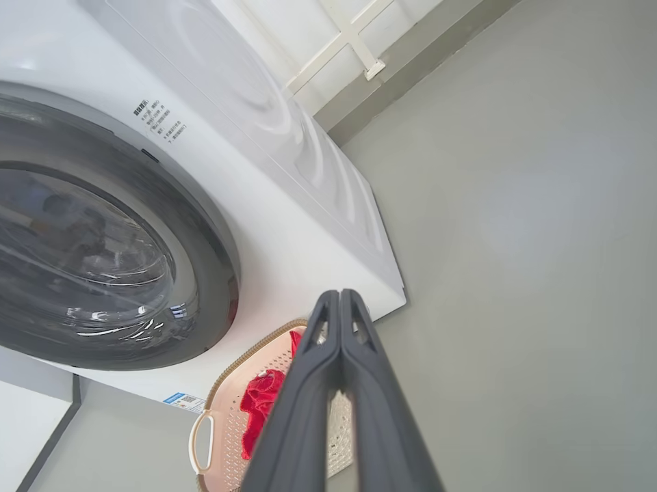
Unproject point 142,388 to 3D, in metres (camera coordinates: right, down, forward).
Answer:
(-0.371, 0.285, 0.658)

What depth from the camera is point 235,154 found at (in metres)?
0.36

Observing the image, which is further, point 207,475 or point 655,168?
point 207,475

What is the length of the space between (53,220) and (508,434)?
59.6 centimetres

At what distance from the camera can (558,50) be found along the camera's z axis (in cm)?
65.1

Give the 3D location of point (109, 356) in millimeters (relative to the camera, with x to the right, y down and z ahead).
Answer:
(-356, 180, 534)

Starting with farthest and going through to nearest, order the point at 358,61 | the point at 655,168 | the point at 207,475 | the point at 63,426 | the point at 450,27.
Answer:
the point at 63,426 → the point at 358,61 → the point at 450,27 → the point at 207,475 → the point at 655,168

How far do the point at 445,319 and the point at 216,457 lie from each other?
0.42 meters

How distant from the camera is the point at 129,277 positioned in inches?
19.26

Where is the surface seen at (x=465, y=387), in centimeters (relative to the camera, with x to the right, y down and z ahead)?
(17.4, 18.0, 42.3)

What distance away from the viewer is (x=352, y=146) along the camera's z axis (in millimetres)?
1053

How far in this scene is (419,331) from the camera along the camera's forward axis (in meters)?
0.52

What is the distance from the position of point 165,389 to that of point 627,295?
0.76m

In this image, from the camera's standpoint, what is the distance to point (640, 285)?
13.87 inches

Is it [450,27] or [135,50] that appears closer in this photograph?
[135,50]

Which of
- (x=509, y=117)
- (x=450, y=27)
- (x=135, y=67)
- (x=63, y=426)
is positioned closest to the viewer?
(x=135, y=67)

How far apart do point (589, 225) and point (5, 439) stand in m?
1.82

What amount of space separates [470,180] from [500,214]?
118mm

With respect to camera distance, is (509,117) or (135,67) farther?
(509,117)

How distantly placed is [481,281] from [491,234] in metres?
0.09

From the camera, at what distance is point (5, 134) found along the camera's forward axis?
0.29 meters

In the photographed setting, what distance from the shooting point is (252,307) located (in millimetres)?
522

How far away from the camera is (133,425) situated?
0.99 meters
